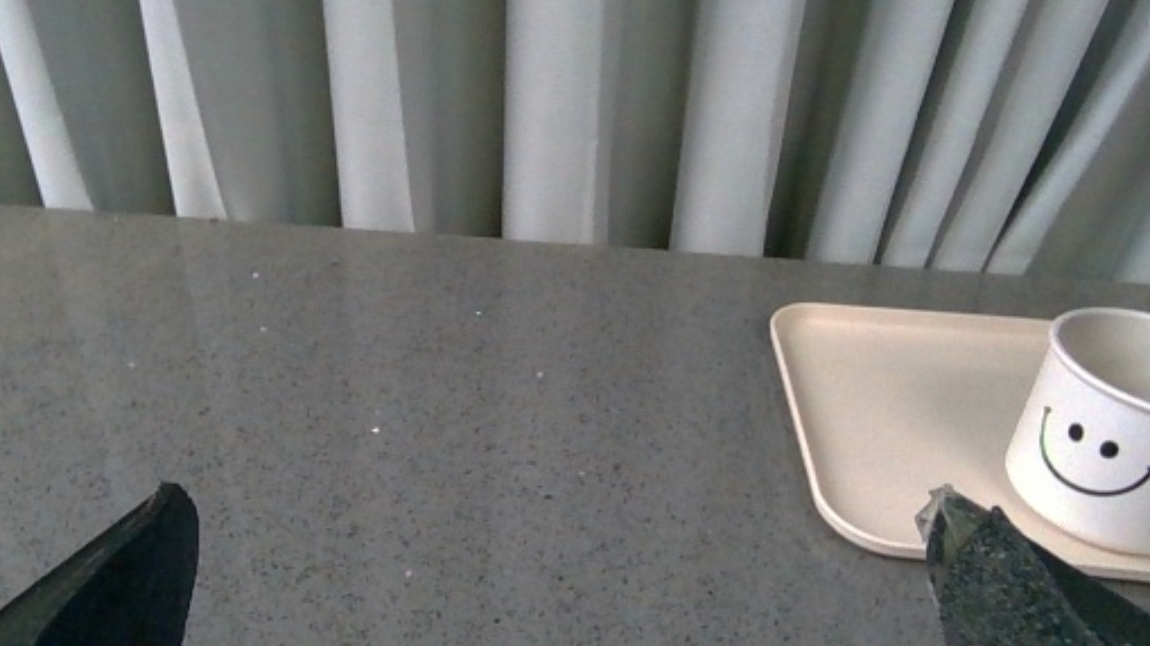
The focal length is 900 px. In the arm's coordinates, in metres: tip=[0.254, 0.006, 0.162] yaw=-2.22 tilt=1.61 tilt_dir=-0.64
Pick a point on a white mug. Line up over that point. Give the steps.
White mug: pixel (1103, 441)
Going straight down, the gripper lands: below the picture
Error right in the picture ≈ 0.277 m
Error up in the picture ≈ 0.252 m
Picture right, in the arm's axes = (cos(yaw), sin(yaw)) = (cos(-2.22), sin(-2.22)) = (-0.605, -0.797)
Picture up, in the arm's axes = (-sin(yaw), cos(yaw)) = (0.797, -0.605)
Move = error right · picture right + error up · picture up = 0.277 · (-0.605, -0.797) + 0.252 · (0.797, -0.605) = (0.033, -0.373) m
New position = tip + move = (0.254, 0.006) + (0.033, -0.373) = (0.287, -0.367) m
Distance to move = √(0.033² + (-0.373)²) = 0.374 m
Lined up already (within 0.02 m)? 0.374 ≥ 0.02, so no
